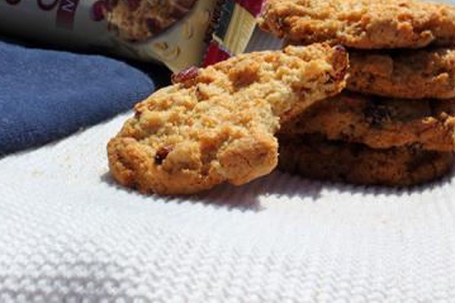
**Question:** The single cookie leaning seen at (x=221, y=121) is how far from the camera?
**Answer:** 30.3cm

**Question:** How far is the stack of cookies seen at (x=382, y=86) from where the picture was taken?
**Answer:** 32.0cm

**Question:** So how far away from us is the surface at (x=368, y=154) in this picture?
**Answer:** 32.4cm

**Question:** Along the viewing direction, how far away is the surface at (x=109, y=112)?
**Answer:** 38.0cm

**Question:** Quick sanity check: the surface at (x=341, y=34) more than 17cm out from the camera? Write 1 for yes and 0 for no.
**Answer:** 1

